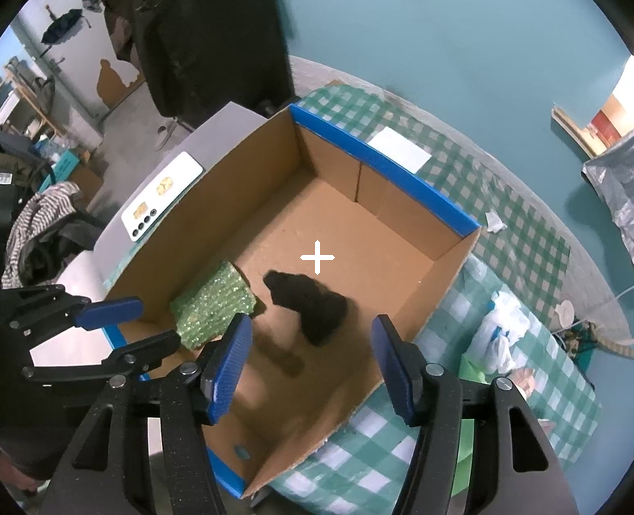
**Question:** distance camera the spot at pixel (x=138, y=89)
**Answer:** approximately 168.7 cm

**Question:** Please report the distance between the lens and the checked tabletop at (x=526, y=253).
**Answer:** approximately 61.0 cm

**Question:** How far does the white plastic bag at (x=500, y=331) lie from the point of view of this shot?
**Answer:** approximately 22.5 cm

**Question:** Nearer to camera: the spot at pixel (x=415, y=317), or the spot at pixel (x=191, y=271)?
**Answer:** the spot at pixel (x=415, y=317)

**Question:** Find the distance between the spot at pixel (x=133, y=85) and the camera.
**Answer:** approximately 167.8 cm

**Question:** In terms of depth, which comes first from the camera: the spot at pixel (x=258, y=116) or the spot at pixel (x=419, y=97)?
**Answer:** the spot at pixel (x=258, y=116)

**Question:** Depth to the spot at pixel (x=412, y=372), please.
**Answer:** approximately 7.6 cm

